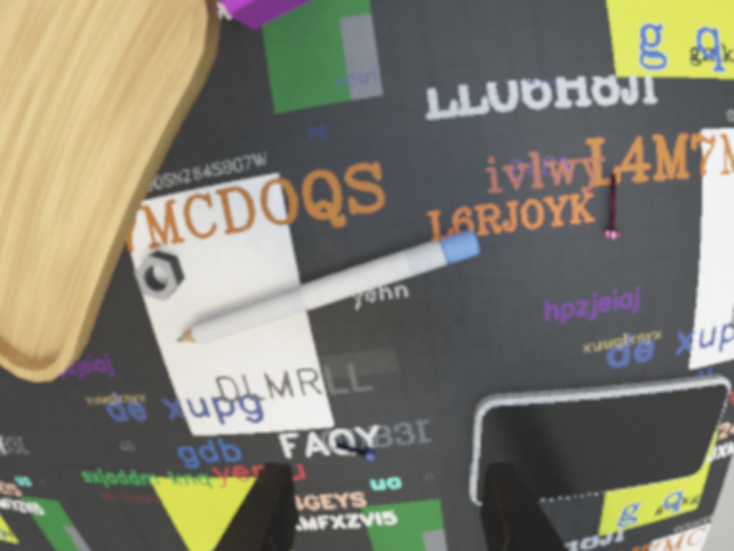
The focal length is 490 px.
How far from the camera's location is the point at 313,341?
220 millimetres

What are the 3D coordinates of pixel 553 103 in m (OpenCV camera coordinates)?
(0.075, -0.071, 0.180)

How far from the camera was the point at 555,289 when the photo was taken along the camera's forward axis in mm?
205

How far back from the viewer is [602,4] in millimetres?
164

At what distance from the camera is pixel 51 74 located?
183mm

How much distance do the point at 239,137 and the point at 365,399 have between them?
0.435 feet

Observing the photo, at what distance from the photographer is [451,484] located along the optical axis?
24.3 centimetres

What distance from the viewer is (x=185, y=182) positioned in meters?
0.199

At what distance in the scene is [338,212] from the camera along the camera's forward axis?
0.200m

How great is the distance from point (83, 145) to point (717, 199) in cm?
29.7

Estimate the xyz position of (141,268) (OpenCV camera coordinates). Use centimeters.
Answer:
(-10.1, -0.3, 20.3)

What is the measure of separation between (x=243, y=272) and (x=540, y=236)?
130 mm

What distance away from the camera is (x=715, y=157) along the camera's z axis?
0.179 metres
